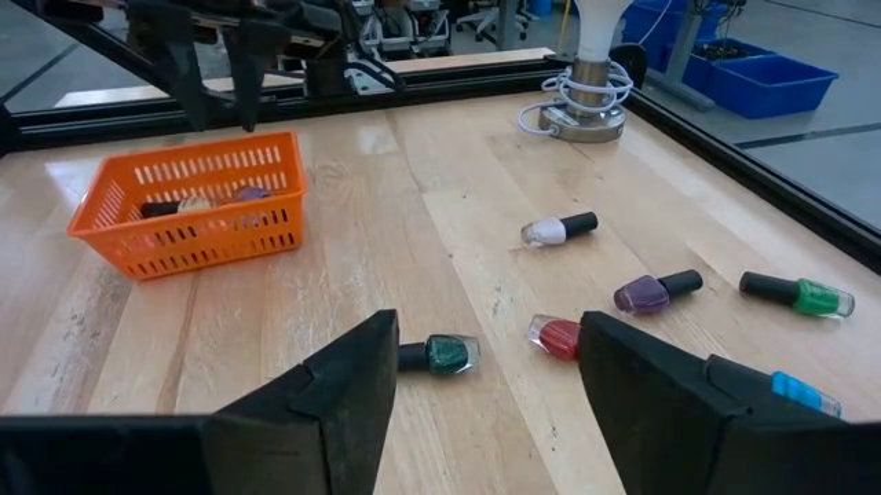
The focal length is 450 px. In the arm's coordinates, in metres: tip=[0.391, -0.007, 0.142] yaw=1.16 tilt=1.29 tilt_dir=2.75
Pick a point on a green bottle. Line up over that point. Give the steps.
Green bottle: pixel (441, 354)
Spot straight below the gripper: below the image
Error right in the image ≈ -0.018 m
Error up in the image ≈ 0.094 m
Image right, in the arm's axes = (cos(yaw), sin(yaw)) = (cos(1.16), sin(1.16)) = (0.399, 0.917)
Image up, in the arm's axes = (-sin(yaw), cos(yaw)) = (-0.917, 0.399)
Move = error right × image right + error up × image up = -0.018 × (0.399, 0.917) + 0.094 × (-0.917, 0.399) = (-0.093, 0.021) m
Goal = tip + move = (0.391, -0.007) + (-0.093, 0.021) = (0.298, 0.014) m
Length of the move = √((-0.093)² + 0.021²) = 0.095 m
Lined up before moving (within 0.02 m)? 0.095 ≥ 0.02, so no
